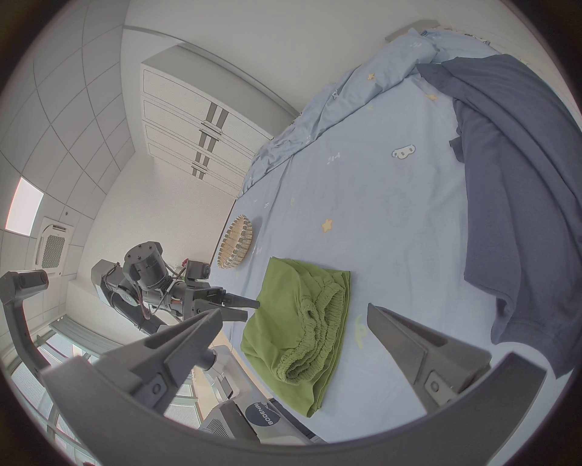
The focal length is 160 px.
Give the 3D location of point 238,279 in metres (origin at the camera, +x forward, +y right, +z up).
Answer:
(0.648, -0.223, -0.200)

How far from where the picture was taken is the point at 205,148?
63.08 inches

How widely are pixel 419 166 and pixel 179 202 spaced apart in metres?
3.898

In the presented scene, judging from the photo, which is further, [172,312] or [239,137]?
[239,137]

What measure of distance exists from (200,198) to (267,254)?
348.7cm

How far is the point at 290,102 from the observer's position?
138.0cm

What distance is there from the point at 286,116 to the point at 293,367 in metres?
1.927

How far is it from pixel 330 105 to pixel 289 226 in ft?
1.791

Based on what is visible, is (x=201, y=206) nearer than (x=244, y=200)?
No

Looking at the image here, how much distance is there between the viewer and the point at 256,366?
0.913ft

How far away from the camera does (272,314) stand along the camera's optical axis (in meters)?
0.331

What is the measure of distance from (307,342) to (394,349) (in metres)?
0.224

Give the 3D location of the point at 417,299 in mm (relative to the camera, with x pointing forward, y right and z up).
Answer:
(163, 170, -88)

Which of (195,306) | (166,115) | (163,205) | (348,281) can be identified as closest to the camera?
(195,306)

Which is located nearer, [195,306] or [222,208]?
[195,306]

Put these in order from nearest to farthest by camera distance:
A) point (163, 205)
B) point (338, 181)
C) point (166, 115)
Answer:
point (338, 181)
point (166, 115)
point (163, 205)

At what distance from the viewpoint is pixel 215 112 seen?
1124 millimetres

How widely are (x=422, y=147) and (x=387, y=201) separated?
5.44 inches

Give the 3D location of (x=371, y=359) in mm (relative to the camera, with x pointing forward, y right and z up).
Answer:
(172, 116, -180)

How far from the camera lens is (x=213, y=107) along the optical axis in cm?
107.7

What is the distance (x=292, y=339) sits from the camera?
26.1 centimetres

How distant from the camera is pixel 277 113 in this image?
138.6 centimetres

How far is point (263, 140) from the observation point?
138.3cm
